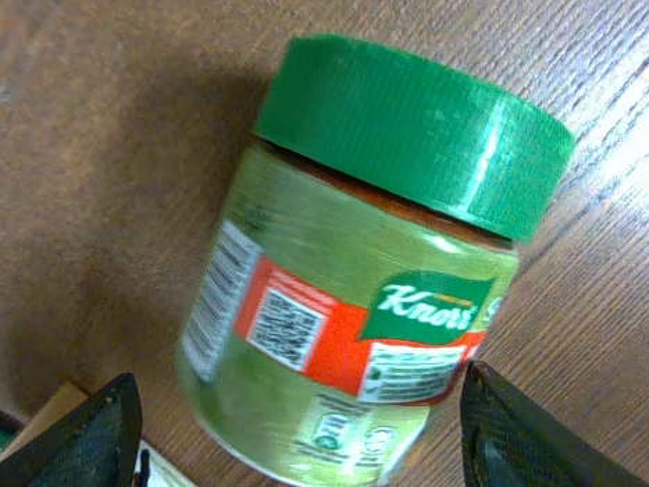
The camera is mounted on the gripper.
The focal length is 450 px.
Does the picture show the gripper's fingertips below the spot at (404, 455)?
no

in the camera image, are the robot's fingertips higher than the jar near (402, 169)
no

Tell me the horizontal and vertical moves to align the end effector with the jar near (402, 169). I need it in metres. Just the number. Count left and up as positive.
-0.020, +0.049

